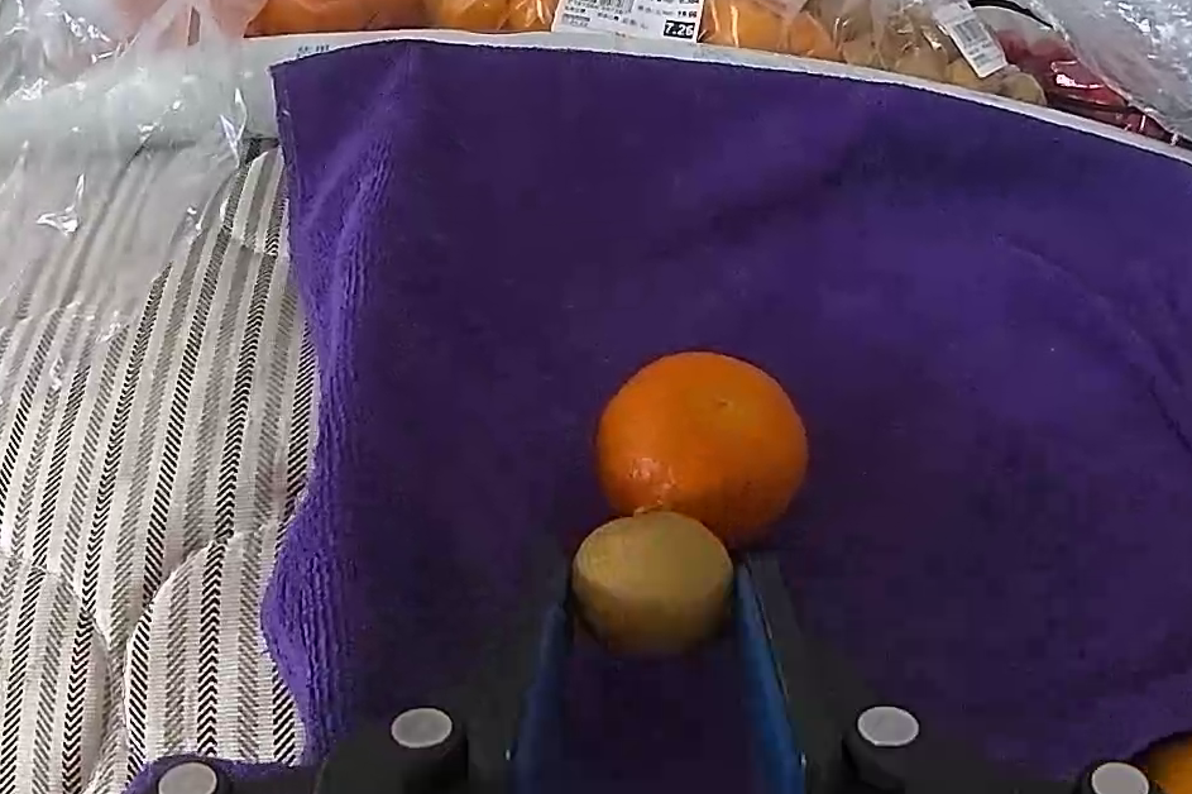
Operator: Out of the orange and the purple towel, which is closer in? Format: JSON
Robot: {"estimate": "orange"}
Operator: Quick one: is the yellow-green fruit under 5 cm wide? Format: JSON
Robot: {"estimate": true}
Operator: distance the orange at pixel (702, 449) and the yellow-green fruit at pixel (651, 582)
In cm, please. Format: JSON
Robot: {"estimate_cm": 3}
